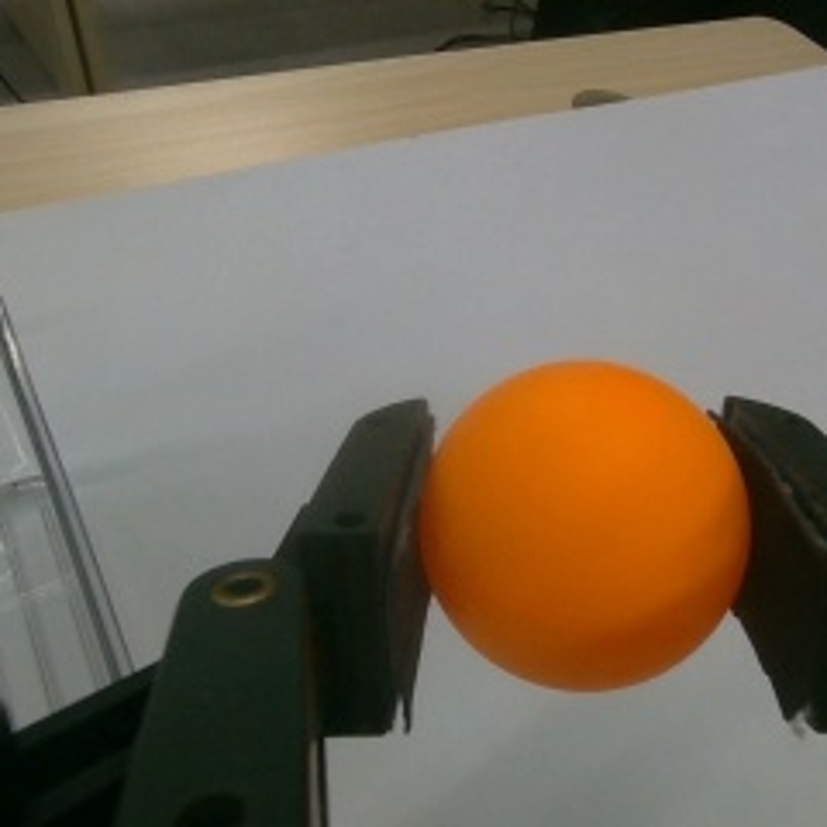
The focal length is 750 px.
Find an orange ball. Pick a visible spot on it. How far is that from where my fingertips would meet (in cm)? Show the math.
Where the fingertips would meet: pixel (567, 463), depth: about 11.4 cm
Orange ball: pixel (587, 518), depth: about 6.8 cm
Forward = object depth - fingertip depth = 6.8 - 11.4 = -4.6 cm
Right of the fingertips: about -0.2 cm
Down from the fingertips: about 0.2 cm
Distance = sqrt(forward^2 + right^2 + down^2) = sqrt((-4.6)^2 + (-0.2)^2 + 0.2^2) = 4.6 cm
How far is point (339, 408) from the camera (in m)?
0.250
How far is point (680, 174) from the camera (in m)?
0.383
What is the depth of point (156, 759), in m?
0.049
